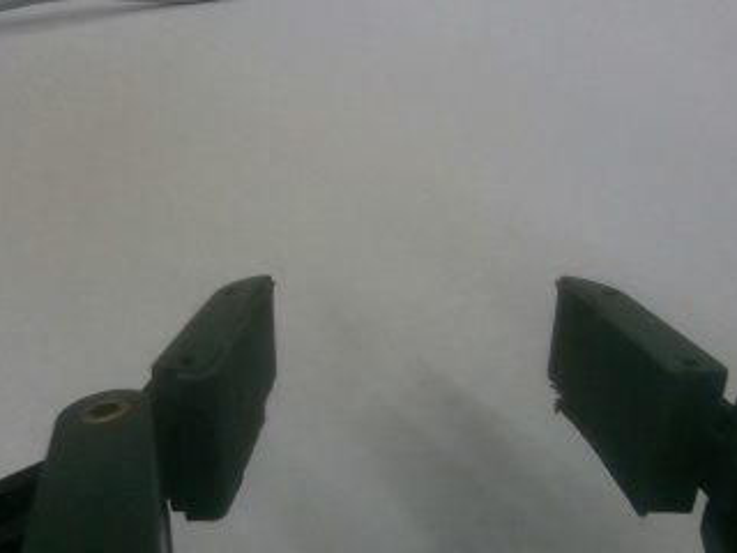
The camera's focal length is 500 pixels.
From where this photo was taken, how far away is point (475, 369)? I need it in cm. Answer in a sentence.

Its depth is about 14.3 cm.

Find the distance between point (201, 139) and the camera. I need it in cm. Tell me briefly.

20.1 cm, roughly.

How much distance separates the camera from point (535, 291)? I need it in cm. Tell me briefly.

Around 15.8 cm.

